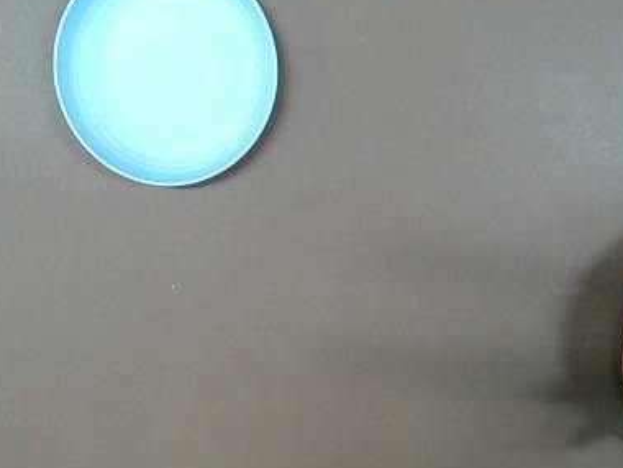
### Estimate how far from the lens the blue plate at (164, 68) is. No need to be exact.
Depth: 0.58 meters.

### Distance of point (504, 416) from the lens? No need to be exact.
0.65 meters from the camera.

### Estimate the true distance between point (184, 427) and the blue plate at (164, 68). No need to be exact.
roughly 0.35 meters

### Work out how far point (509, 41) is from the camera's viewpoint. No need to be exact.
I'd estimate 0.60 meters.

